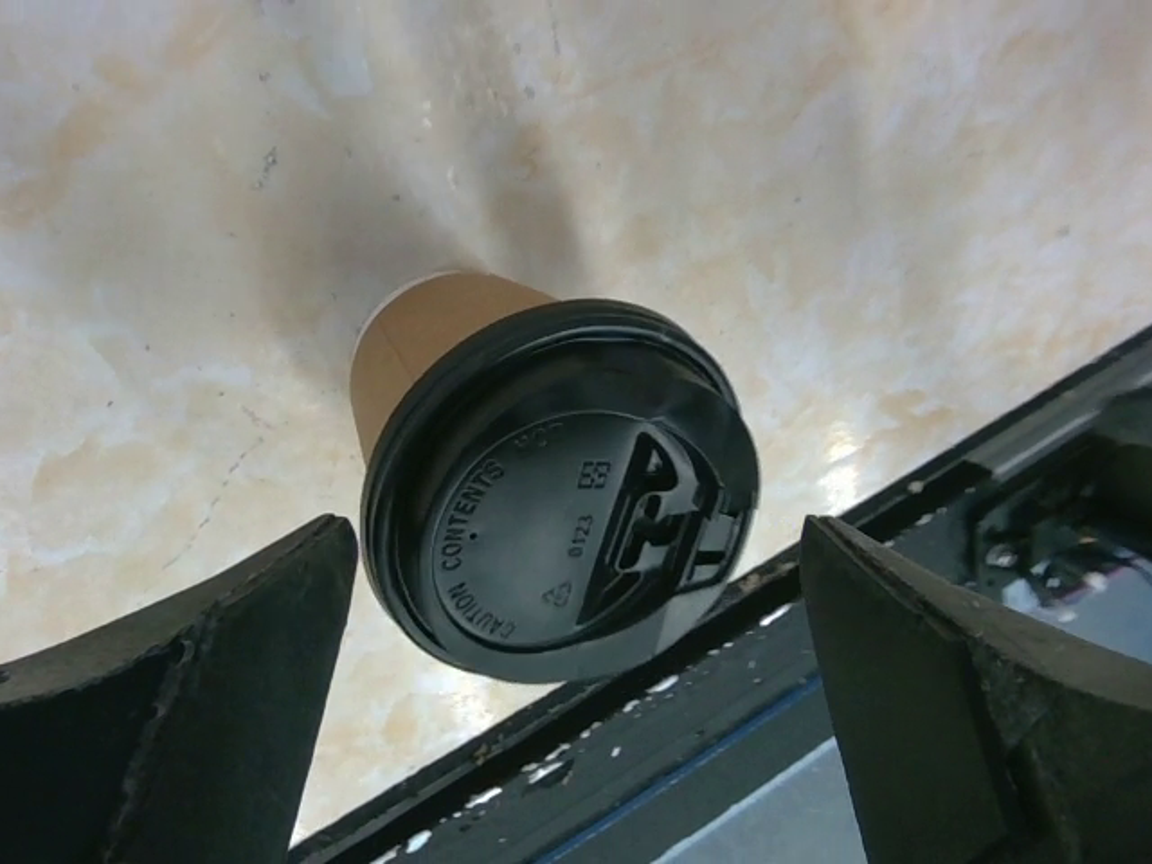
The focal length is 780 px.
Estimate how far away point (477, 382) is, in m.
0.143
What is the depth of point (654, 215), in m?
0.253
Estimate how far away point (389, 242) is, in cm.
22.0
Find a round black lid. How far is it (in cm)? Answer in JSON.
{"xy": [564, 472], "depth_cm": 14.9}
